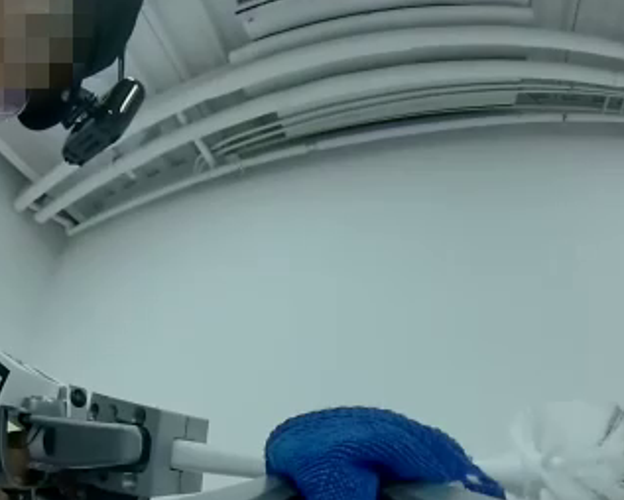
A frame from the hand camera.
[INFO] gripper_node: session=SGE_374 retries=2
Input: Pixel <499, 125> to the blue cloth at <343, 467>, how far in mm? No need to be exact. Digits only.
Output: 1886
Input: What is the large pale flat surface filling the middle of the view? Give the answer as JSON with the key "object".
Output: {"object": "wall"}
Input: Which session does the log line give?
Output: SGE_374
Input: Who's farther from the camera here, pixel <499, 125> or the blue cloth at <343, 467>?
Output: pixel <499, 125>
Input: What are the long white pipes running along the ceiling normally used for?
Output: Carrying water, air or cables
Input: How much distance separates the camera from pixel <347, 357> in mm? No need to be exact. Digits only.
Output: 932
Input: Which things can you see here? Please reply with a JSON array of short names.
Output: ["ceiling pipes", "white wall", "blue textured fabric item", "grey mechanical part", "crinkled translucent white item", "black device", "partly visible person with blurred face"]
